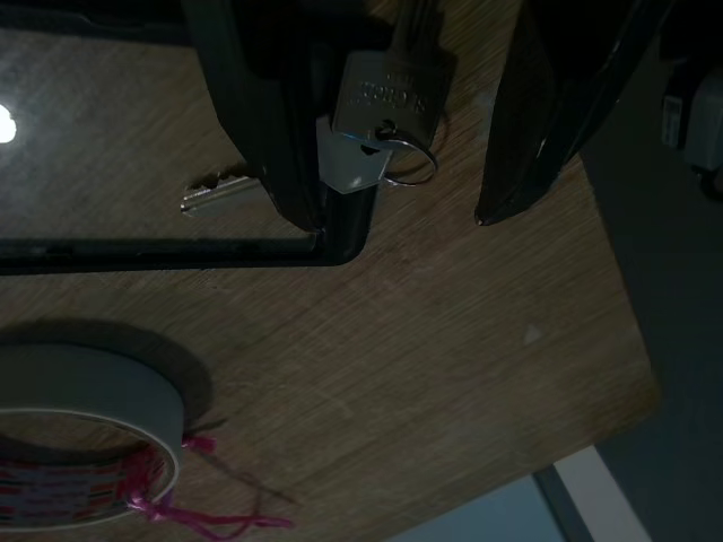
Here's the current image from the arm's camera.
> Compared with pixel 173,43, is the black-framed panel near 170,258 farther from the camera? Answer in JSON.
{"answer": true}
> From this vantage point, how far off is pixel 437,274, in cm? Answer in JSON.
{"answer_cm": 16.7}
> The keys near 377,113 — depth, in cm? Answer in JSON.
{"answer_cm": 10.7}
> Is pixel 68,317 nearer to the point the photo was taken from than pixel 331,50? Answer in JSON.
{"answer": false}
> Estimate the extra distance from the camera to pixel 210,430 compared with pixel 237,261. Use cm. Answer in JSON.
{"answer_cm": 6.4}
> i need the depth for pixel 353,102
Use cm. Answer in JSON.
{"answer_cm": 10.4}
